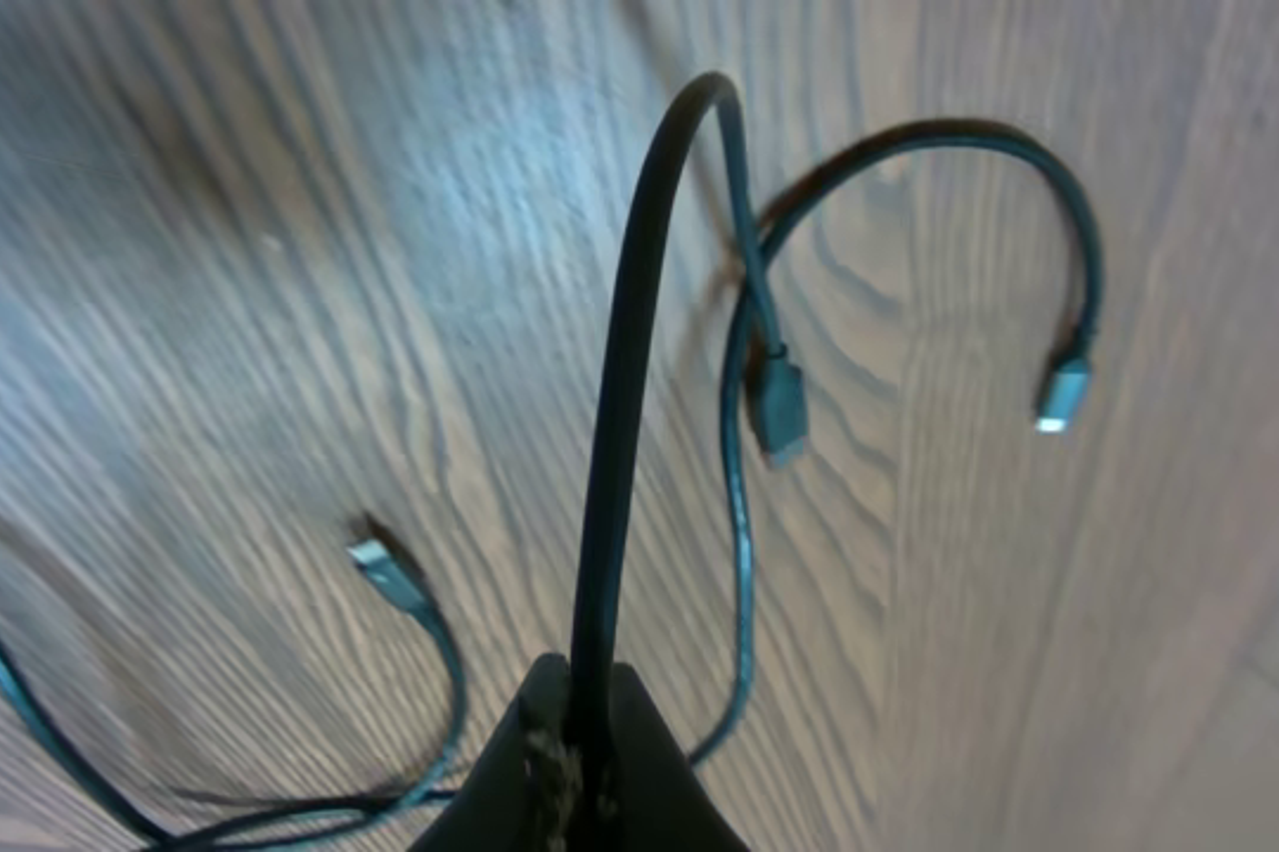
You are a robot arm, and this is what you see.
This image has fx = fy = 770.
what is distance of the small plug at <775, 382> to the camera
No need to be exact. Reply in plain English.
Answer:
The depth is 21 cm.
